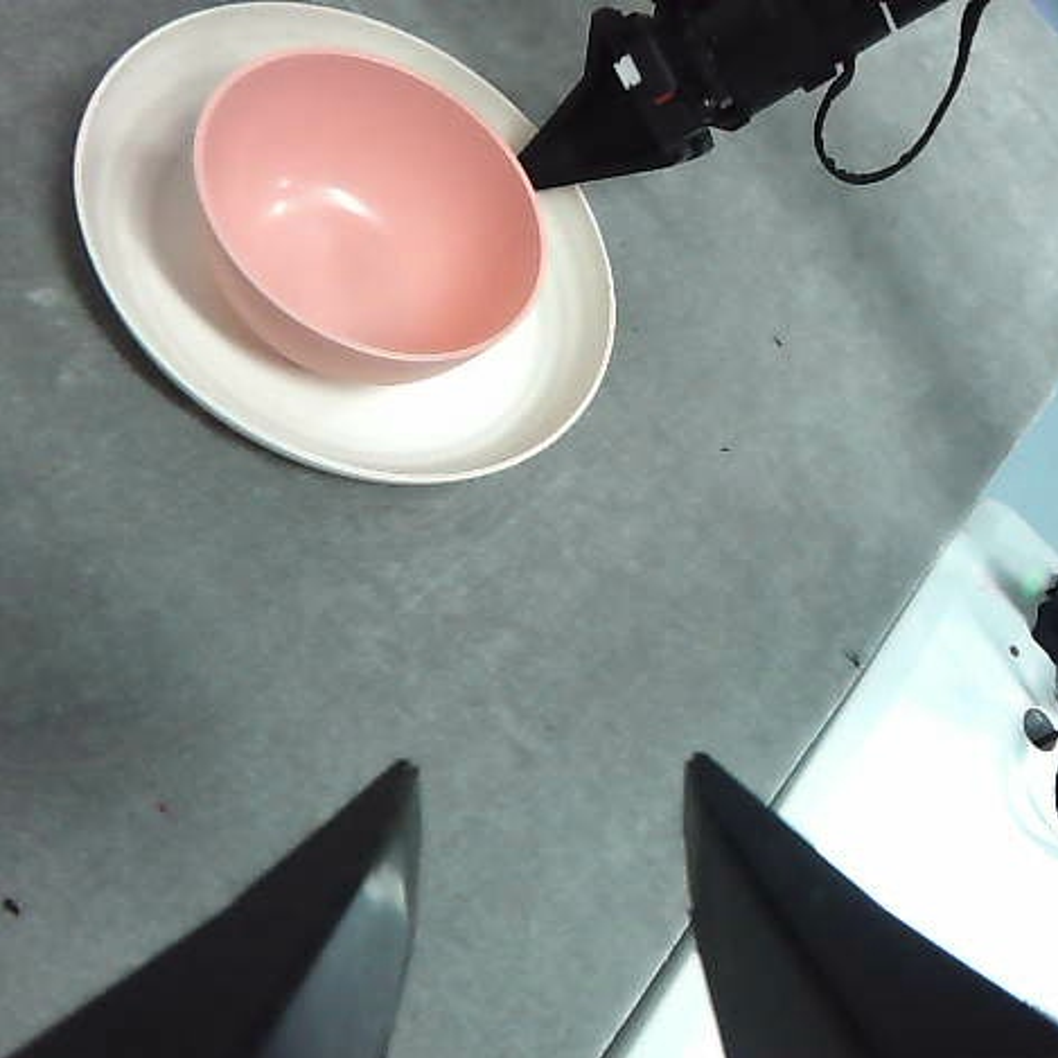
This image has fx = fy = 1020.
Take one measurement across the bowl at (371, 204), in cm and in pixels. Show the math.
Physical span ≈ 12.1 cm
Opposite edges: (334, 52), (407, 380)
Span in the image = √((407 - 334)² + (380 - 52)²) = 336 px
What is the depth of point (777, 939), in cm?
8.5
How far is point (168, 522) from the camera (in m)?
0.33
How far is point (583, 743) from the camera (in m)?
0.37
